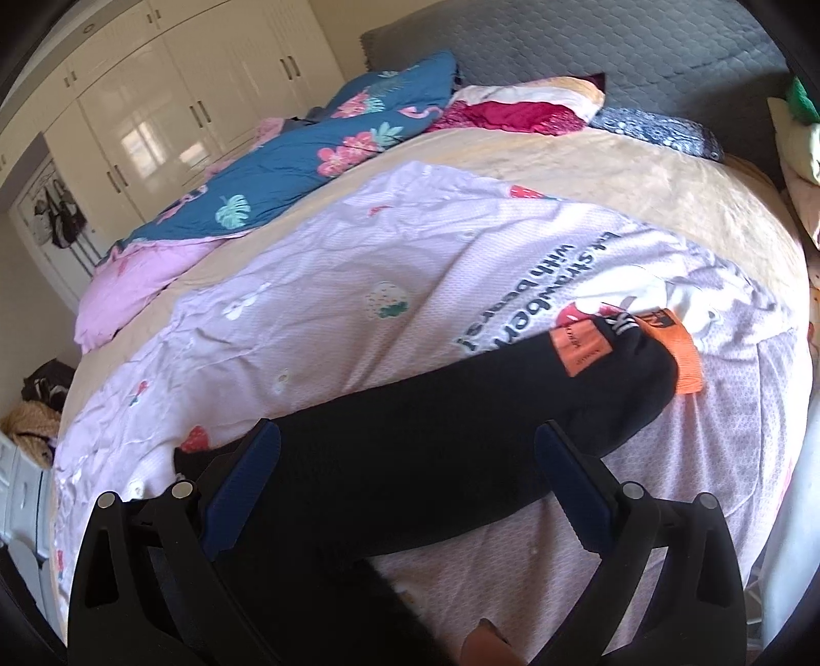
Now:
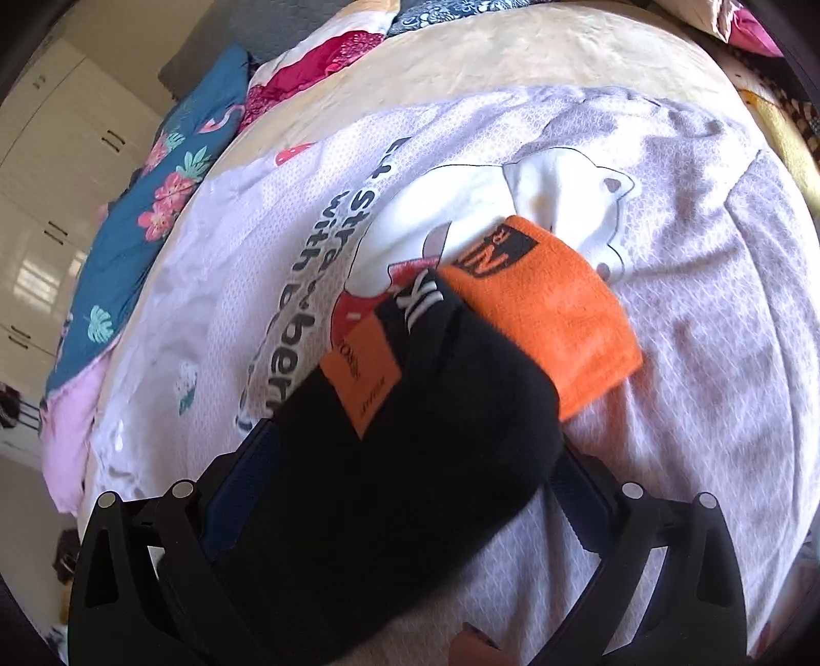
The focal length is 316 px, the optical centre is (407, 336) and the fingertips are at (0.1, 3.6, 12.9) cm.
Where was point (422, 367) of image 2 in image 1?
[624, 350]
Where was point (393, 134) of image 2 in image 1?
[605, 226]
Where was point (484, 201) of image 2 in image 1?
[653, 295]
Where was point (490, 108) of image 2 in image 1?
[666, 244]
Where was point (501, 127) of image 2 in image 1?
[670, 261]
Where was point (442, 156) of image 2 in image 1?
[638, 260]
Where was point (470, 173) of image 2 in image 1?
[650, 278]
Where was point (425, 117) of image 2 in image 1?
[627, 227]
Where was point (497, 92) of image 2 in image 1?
[670, 235]
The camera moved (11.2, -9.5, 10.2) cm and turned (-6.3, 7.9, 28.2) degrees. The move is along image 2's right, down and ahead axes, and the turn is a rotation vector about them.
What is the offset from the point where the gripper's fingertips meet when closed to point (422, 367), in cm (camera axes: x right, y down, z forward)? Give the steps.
Same point in image 1: (624, 350)
Lens distortion: too large to triangulate
Depth ≈ 10.8 cm
Right of the camera = (x − centre x) × depth ÷ focal length = (422 − 407) × 10.8 ÷ 316 = 0.5 cm
Down from the camera = (y − centre y) × depth ÷ focal length = (367 − 336) × 10.8 ÷ 316 = 1.1 cm
From the fingertips = (right, down, depth) − fingertips = (0.5, 1.1, 10.8) − (0.1, 3.6, 12.9) = (0.4, -2.5, -2.1) cm
If I closed now, would that point be between the fingertips? no
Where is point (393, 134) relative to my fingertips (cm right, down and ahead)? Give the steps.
Same point in image 1: (605, 226)
Lens distortion: too large to triangulate
Depth ≈ 21.7 cm
Right of the camera ≈ -1.1 cm
Down from the camera ≈ -16.4 cm
From the fingertips = (right, down, depth) − fingertips = (-1.1, -16.4, 21.7) − (0.1, 3.6, 12.9) = (-1.2, -20.0, 8.8) cm
If I closed now, would that point be between the fingertips? no
